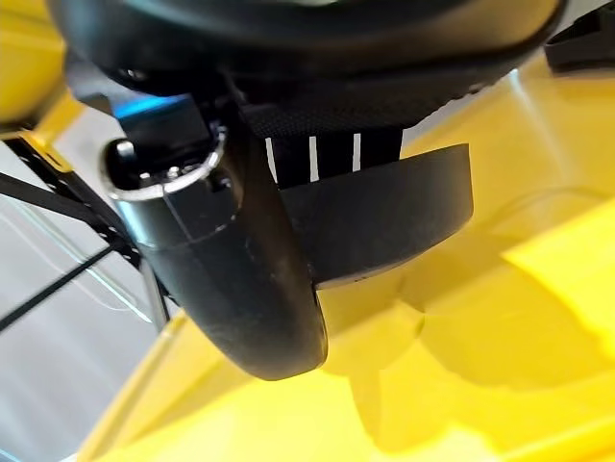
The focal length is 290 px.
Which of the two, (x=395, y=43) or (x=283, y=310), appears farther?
(x=283, y=310)

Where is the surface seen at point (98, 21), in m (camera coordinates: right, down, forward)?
(-0.029, -0.030, 0.040)

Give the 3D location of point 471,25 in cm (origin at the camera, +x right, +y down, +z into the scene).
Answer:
(2.7, -3.5, 4.7)

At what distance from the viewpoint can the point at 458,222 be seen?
9.0 centimetres

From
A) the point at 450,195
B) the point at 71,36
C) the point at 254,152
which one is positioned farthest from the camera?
the point at 450,195

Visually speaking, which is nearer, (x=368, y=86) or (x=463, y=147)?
(x=368, y=86)

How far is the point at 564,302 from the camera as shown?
10.9 cm

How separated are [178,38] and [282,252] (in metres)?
0.046

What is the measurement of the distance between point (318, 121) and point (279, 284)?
0.040m

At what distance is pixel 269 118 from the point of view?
62 millimetres

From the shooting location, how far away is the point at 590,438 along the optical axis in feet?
0.249

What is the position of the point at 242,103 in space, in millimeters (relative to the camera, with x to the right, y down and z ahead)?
(-13, -27, 57)

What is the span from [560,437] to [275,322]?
86 millimetres

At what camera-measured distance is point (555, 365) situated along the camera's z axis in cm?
9.5

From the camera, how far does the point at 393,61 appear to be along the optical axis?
0.167 feet

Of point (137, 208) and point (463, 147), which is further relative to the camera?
point (463, 147)

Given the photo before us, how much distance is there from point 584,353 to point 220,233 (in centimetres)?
11.8

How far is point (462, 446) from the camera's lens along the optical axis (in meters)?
0.093

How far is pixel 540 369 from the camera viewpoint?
97 millimetres

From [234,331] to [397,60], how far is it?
7.1 cm

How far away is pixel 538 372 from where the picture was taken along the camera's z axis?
0.097 meters

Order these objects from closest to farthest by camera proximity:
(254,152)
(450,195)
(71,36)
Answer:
(71,36), (254,152), (450,195)
